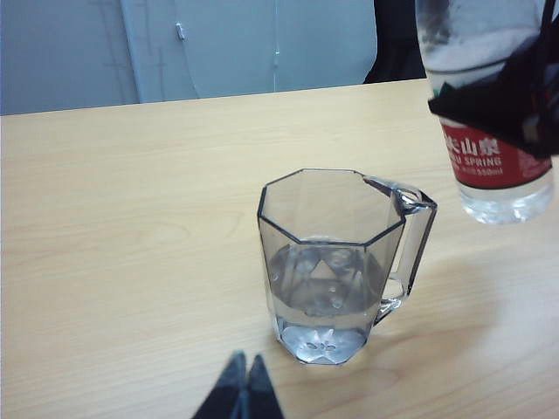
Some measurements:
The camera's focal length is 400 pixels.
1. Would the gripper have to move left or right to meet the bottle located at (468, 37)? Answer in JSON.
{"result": "right"}
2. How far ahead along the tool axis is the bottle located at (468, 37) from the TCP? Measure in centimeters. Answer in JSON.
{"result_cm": 19}
